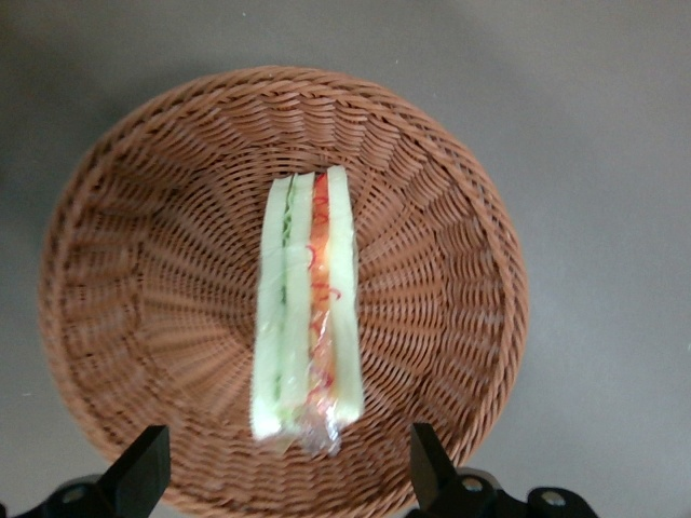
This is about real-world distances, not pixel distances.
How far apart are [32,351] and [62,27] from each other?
227 mm

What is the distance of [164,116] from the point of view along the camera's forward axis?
23.2cm

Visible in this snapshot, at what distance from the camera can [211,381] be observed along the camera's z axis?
11.88 inches

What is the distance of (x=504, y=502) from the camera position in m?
0.100

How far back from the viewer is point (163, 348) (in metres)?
0.296

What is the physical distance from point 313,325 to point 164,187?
148mm

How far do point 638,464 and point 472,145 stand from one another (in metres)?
0.289

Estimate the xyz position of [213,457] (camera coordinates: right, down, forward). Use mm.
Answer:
(-95, 136, 294)

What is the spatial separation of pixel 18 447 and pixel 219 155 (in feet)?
0.897

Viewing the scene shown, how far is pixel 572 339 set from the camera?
0.317 metres

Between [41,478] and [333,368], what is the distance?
29.1 cm

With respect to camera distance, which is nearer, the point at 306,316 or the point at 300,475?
the point at 306,316

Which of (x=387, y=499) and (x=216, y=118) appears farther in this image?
(x=387, y=499)

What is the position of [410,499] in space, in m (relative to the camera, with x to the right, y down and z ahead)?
(0.041, 0.154, 0.272)

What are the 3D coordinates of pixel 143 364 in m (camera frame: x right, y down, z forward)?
(-0.145, 0.070, 0.294)

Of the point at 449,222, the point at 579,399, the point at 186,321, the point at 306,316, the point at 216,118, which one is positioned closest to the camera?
the point at 306,316

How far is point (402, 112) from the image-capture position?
233 mm

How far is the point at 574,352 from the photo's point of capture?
31.8cm

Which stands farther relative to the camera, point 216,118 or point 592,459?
point 592,459

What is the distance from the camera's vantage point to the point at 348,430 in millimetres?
310

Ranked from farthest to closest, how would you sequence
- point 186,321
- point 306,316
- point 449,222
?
point 186,321 > point 449,222 > point 306,316

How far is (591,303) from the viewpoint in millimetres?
312

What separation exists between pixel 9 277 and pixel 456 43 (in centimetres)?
35.4
